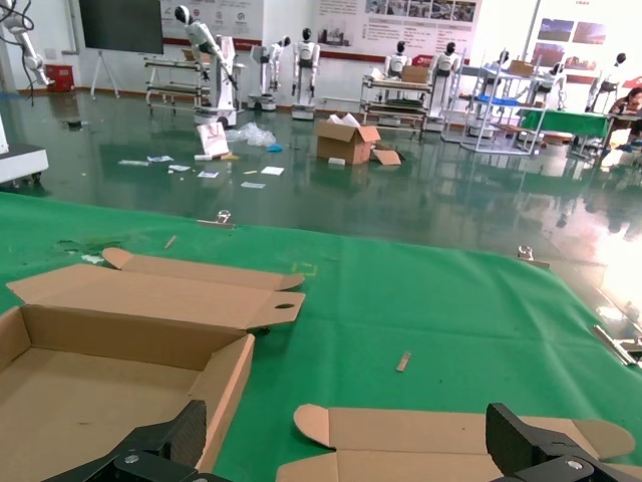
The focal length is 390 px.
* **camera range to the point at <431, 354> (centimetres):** 46.8
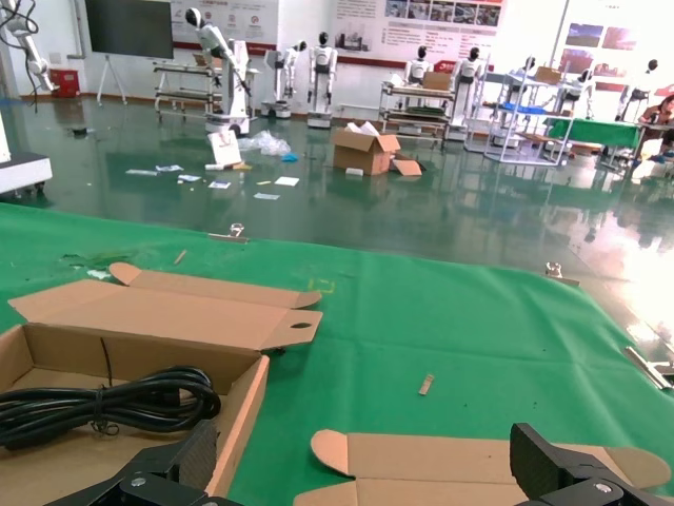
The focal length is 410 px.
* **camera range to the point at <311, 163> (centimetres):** 430.2
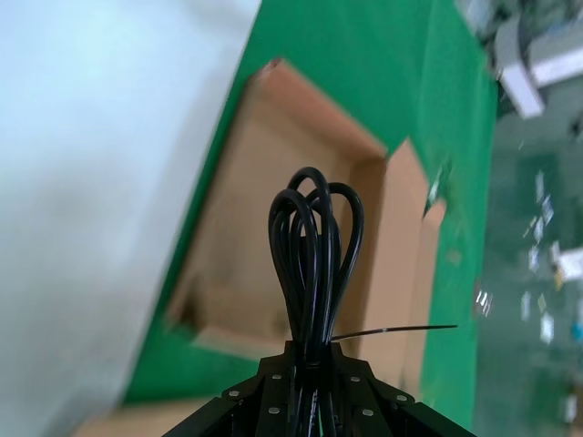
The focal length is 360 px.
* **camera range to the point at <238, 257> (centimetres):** 32.8
